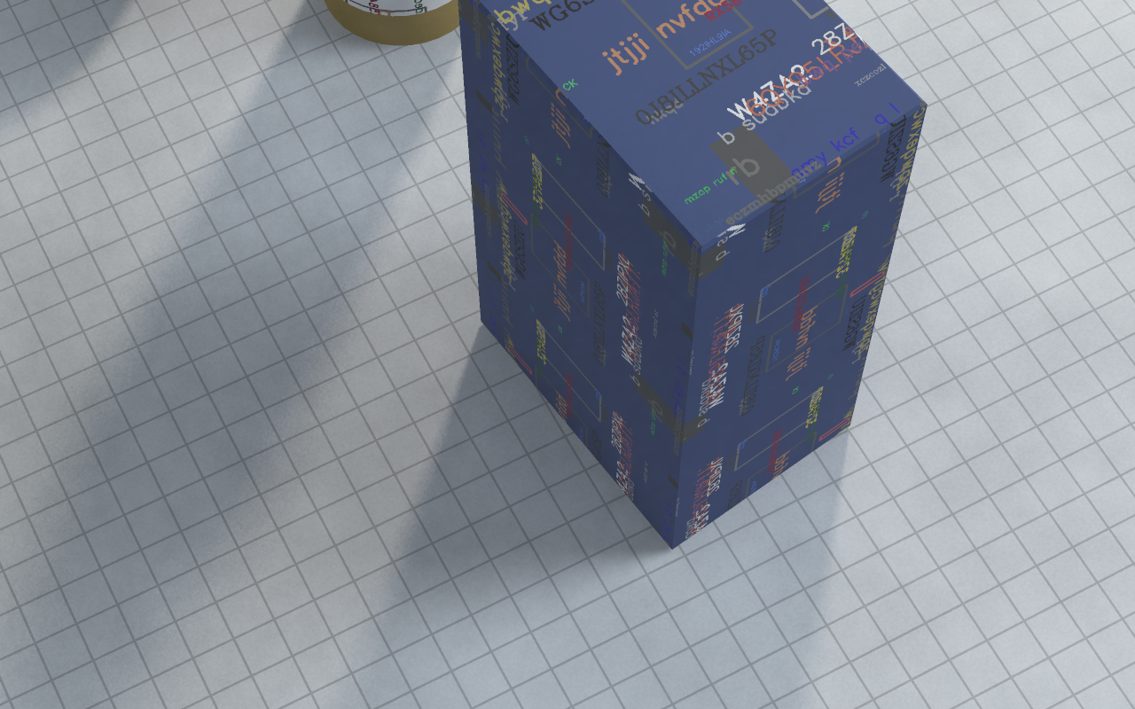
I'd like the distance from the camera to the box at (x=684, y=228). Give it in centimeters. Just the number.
47.6
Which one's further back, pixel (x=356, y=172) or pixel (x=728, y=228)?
pixel (x=356, y=172)
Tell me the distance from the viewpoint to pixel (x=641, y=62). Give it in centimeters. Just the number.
49.7
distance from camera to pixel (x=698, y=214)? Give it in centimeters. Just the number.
47.8
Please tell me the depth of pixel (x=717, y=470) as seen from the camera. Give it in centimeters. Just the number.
58.6
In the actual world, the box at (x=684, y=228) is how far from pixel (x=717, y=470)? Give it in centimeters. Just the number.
12.4
